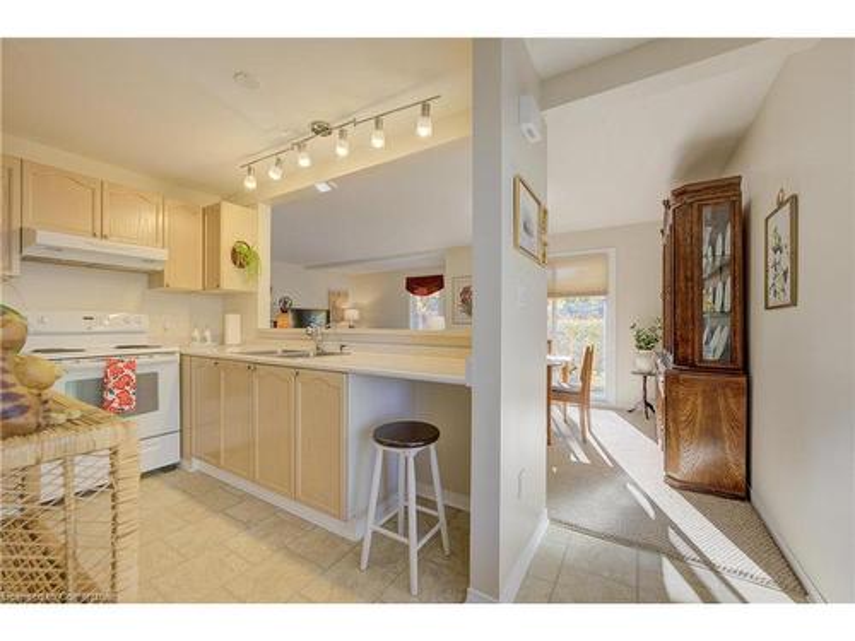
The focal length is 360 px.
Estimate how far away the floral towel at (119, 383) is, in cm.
221.3
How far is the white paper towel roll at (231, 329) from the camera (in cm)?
312.1
